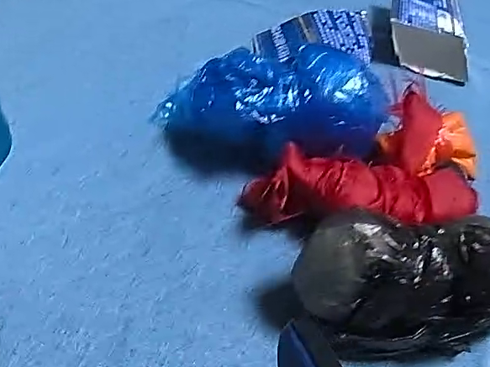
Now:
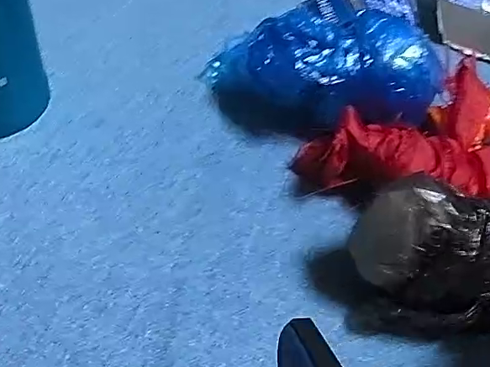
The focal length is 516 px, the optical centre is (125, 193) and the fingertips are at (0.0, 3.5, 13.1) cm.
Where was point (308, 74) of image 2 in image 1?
[248, 114]
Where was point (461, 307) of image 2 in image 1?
[409, 331]
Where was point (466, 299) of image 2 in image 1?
[414, 323]
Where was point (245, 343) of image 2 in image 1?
out of view
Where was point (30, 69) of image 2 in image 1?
out of view
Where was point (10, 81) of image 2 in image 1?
out of view
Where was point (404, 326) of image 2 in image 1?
[350, 350]
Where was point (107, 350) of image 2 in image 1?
out of view
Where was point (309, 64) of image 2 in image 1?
[249, 104]
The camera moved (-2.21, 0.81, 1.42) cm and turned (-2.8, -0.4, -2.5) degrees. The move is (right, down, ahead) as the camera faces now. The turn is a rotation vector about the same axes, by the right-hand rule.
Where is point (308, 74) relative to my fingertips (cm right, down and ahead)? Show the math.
In image 1: (248, 114)
Lens distortion: too large to triangulate
Depth ≈ 22.6 cm
Right of the camera ≈ 8.6 cm
Down from the camera ≈ -5.6 cm
From the fingertips = (right, down, depth) − fingertips = (8.6, -5.6, 22.6) − (0.0, 3.5, 13.1) = (8.6, -9.1, 9.5) cm
Between the fingers? no
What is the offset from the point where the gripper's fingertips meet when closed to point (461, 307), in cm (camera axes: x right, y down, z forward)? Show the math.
In image 1: (409, 331)
Lens distortion: too large to triangulate
Depth ≈ 17.6 cm
Right of the camera ≈ 13.9 cm
Down from the camera ≈ 4.7 cm
From the fingertips = (right, down, depth) − fingertips = (13.9, 4.7, 17.6) − (0.0, 3.5, 13.1) = (13.9, 1.2, 4.5) cm
Between the fingers? no
